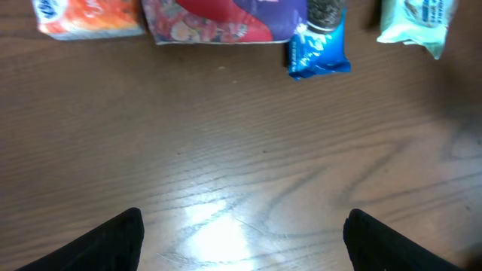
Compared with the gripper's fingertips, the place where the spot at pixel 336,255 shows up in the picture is lower.
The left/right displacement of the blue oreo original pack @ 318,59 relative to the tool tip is 3in right.
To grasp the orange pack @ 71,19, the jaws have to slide left.
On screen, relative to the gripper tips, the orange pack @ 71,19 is higher.
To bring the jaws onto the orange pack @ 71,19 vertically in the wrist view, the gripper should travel 3in up.
